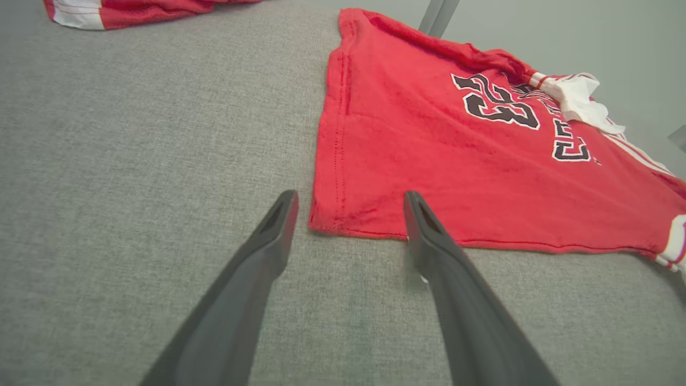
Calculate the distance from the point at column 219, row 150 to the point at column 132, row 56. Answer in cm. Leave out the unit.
10.9
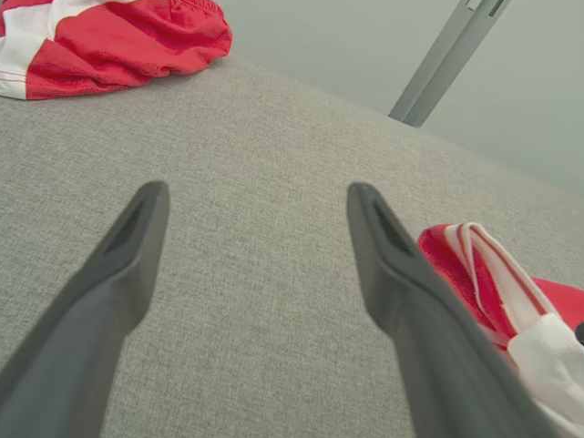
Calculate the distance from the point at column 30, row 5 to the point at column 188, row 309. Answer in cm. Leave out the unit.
24.9
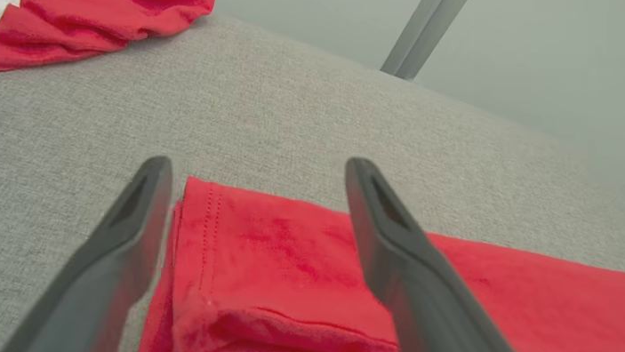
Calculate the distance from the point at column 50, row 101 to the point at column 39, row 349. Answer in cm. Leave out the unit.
22.2
